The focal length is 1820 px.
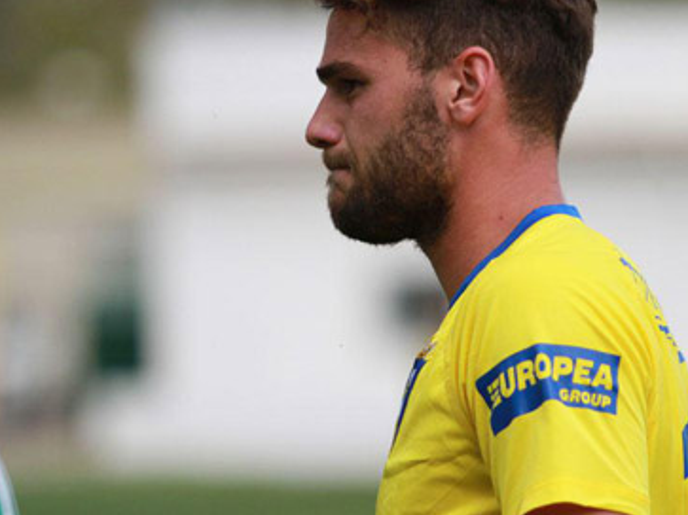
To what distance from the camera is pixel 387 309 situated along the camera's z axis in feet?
99.7

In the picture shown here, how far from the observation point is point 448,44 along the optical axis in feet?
9.41

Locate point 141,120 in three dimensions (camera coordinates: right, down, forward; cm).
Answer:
(-565, -383, 5073)

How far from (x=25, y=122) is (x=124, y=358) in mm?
13352

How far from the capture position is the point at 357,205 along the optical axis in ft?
9.75

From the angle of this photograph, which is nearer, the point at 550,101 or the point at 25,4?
the point at 550,101

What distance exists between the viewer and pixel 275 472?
26.9 meters

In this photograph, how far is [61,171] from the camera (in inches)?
1825

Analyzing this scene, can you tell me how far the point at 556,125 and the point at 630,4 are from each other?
97.1 feet

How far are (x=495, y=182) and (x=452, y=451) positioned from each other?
0.46 m

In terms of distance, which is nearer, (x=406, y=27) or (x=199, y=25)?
(x=406, y=27)

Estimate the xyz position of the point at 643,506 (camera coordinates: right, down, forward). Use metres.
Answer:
(0.42, 0.35, 2.51)

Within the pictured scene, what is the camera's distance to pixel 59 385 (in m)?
41.1

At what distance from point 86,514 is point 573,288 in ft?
60.4

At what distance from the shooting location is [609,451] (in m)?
2.50

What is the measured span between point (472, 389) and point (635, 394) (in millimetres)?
233

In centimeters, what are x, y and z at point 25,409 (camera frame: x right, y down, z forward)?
(-705, 338, 4041)

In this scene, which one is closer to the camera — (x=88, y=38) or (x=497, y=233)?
(x=497, y=233)

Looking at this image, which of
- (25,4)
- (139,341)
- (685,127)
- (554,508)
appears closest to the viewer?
(554,508)

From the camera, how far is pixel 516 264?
2648mm

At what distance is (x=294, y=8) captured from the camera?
5039cm

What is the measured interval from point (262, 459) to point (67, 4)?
122ft

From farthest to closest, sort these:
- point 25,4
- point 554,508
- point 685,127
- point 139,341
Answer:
point 25,4, point 139,341, point 685,127, point 554,508
